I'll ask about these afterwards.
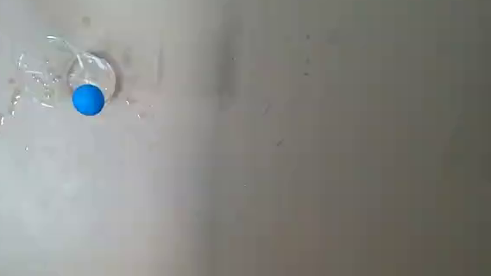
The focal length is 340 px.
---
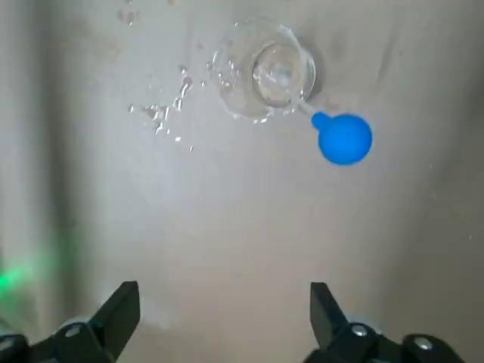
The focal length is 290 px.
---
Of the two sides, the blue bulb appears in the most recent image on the right.
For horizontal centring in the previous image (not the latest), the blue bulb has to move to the right.
